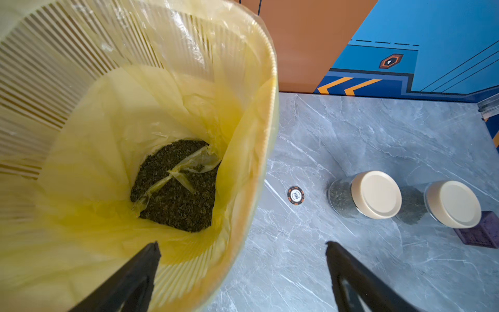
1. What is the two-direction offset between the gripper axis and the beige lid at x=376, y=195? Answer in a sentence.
The sideways and vertical offset from the gripper's axis to the beige lid at x=376, y=195 is 24.3 centimetres right and 12.0 centimetres down.
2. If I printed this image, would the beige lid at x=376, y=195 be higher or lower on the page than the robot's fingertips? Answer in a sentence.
In the image, the beige lid at x=376, y=195 appears higher than the robot's fingertips.
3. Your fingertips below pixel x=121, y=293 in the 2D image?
No.
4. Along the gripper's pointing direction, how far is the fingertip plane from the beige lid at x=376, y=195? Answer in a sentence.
In the gripper's forward direction, the gap from the tips to the beige lid at x=376, y=195 measures 18.8 centimetres.
